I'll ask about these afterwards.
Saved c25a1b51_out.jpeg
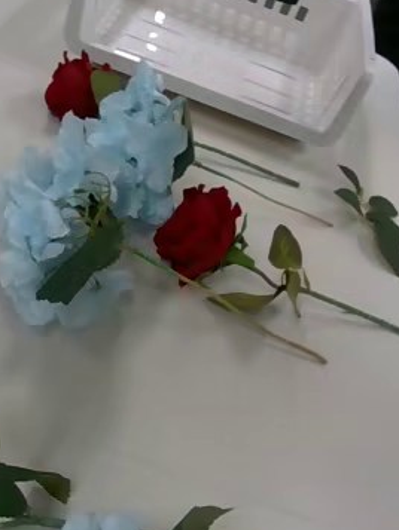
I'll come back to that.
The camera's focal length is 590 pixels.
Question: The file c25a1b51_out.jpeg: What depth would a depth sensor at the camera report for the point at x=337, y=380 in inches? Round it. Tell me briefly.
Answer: Approximately 21 inches.

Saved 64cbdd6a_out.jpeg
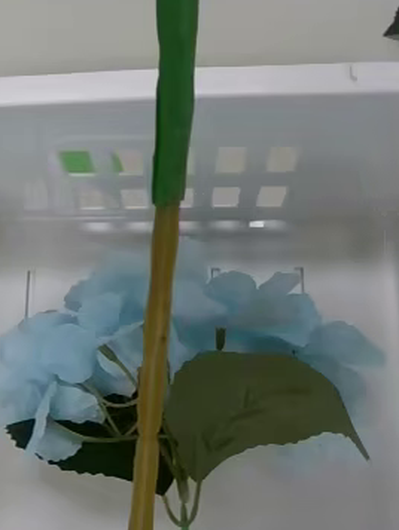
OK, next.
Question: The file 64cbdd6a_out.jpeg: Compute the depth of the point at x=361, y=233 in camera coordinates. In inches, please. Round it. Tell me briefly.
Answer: Around 14 inches.

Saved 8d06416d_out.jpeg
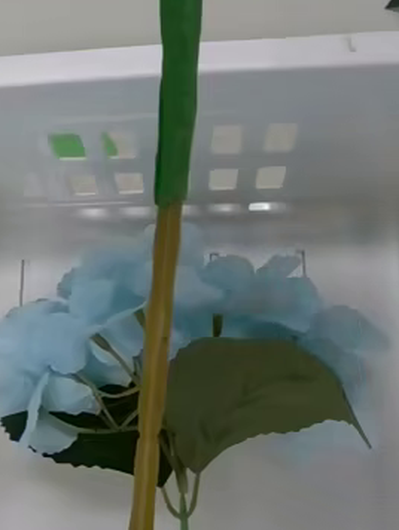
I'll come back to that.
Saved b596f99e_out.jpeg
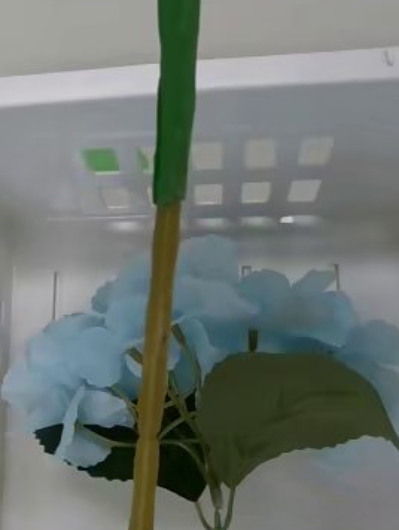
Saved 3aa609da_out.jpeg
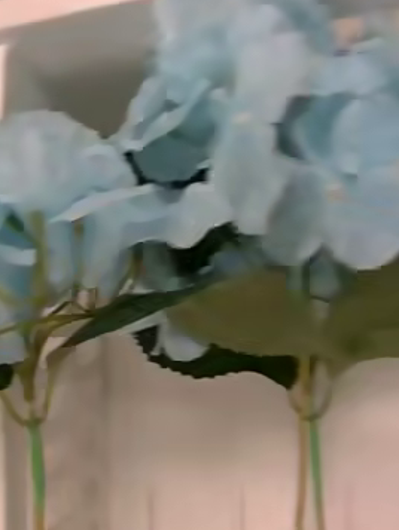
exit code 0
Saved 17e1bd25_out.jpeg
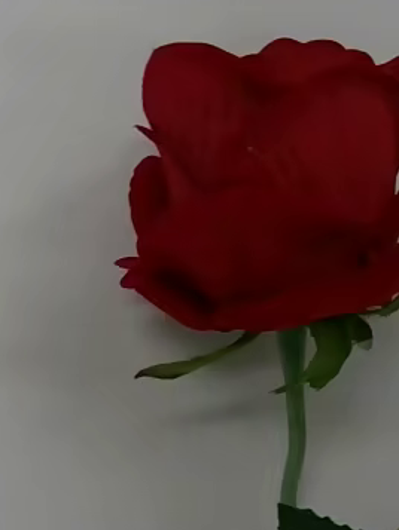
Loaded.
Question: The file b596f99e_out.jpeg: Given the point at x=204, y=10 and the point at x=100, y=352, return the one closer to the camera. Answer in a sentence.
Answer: The point at x=100, y=352 is closer.

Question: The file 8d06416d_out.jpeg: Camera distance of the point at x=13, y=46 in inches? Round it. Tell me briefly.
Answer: 15 inches or so.

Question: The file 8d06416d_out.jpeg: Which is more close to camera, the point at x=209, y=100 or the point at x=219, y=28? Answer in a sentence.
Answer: The point at x=209, y=100 is closest.

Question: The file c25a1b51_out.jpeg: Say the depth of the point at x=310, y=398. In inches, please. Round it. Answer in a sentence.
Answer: It's roughly 20 inches from the lens.

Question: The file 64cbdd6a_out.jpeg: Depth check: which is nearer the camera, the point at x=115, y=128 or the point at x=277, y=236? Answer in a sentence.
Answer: The point at x=115, y=128 is closer to the camera.

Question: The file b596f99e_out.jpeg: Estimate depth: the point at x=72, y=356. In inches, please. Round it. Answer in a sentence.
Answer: It's 9 inches away.

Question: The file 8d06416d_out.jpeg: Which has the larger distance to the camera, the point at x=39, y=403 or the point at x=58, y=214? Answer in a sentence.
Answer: I'd go with the point at x=58, y=214.

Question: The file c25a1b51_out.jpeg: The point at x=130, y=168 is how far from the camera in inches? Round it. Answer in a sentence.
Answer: It's about 20 inches away.

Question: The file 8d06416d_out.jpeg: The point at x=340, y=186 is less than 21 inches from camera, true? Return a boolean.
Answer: True

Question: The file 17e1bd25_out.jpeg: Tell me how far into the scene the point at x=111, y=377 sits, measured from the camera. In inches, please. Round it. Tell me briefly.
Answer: About 7 inches from the camera.

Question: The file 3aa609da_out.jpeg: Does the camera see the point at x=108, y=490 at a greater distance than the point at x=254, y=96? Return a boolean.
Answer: True

